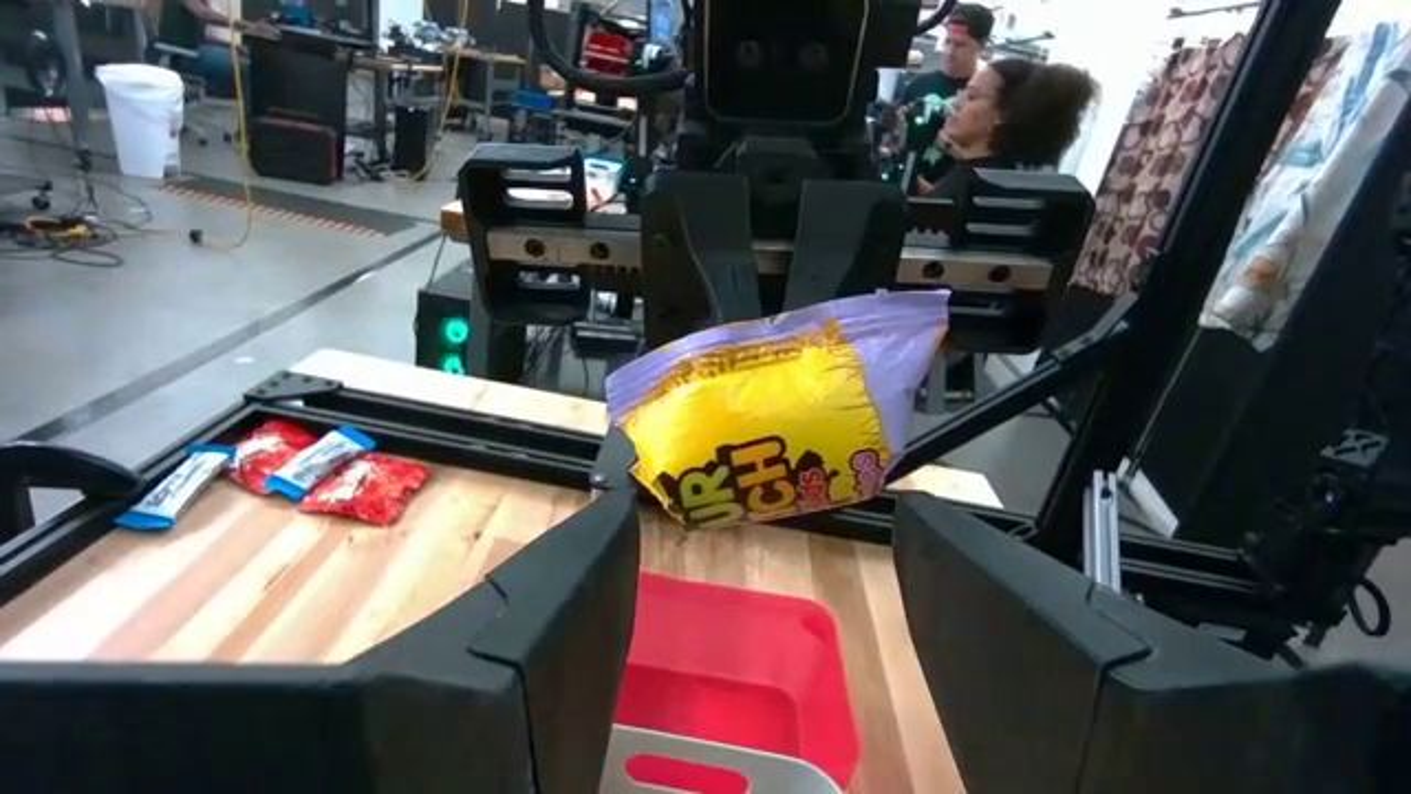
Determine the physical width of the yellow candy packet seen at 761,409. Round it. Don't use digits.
Four centimetres.
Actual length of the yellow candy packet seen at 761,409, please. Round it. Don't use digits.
Five centimetres.
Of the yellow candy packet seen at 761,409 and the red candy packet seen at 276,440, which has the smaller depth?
The yellow candy packet.
